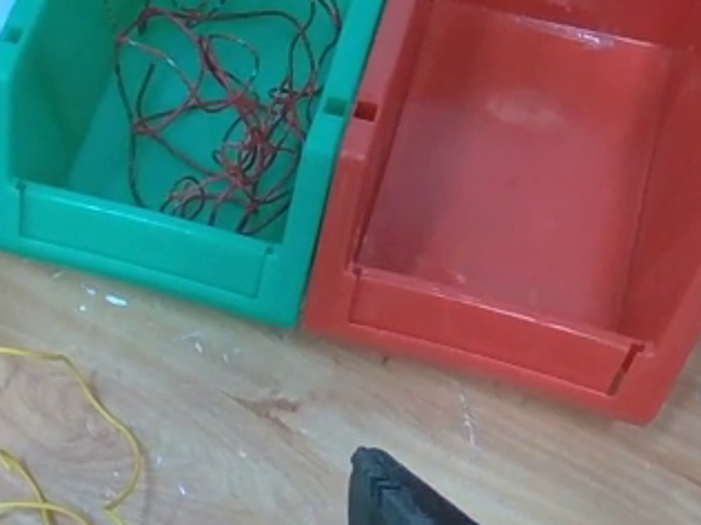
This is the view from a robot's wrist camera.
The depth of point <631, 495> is 34.4 cm.
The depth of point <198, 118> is 39.3 cm.
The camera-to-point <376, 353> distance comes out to 35.9 cm.
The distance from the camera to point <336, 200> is 31.0 cm.
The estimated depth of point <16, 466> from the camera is 33.1 cm.
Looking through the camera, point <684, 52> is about 40.2 cm away.
